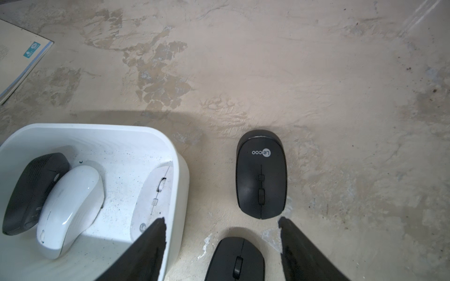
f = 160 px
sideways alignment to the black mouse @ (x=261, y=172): 1.7 inches to the right
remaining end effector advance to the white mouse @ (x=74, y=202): 3.3 inches
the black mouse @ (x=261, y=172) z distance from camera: 7.1 inches
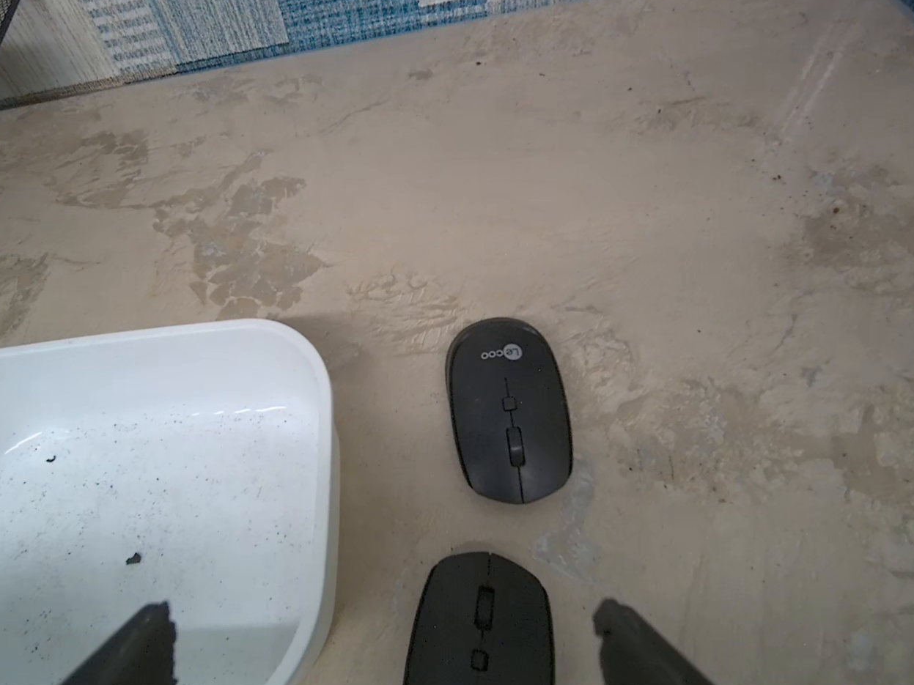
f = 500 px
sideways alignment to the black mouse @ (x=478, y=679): 1.4 inches to the right
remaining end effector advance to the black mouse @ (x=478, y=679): 2.3 inches
